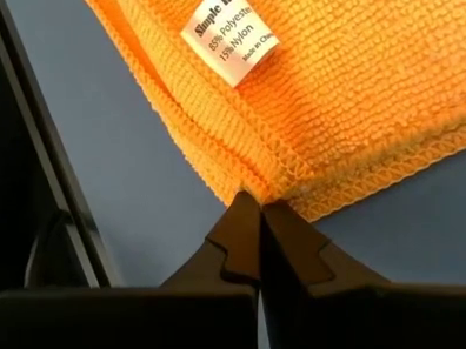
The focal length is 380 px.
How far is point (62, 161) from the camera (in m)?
0.17
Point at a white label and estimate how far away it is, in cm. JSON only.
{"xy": [232, 37], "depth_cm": 10.6}
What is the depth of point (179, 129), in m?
0.12
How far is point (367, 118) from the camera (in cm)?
9.9
